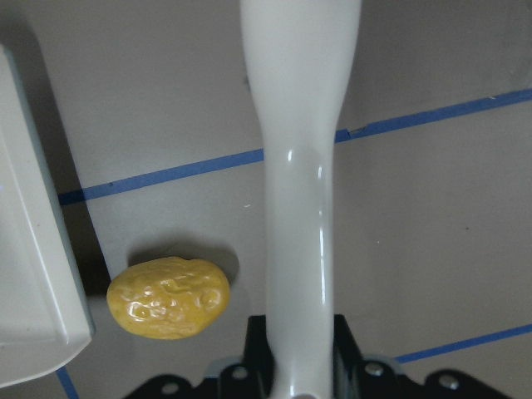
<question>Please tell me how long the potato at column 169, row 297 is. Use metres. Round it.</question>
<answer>0.09 metres.</answer>
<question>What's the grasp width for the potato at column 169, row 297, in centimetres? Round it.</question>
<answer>6 centimetres.</answer>
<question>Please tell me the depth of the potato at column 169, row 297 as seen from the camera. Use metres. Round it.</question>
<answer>0.29 metres.</answer>
